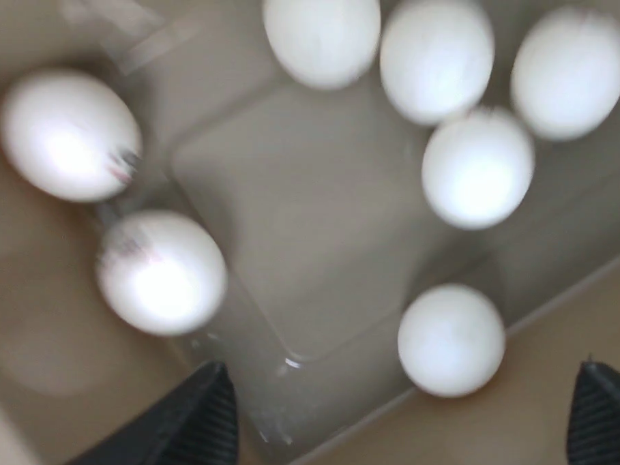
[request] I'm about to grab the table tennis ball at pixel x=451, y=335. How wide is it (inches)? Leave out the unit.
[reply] 1.7
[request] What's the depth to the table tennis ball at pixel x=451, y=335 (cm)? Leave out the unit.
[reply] 22.6
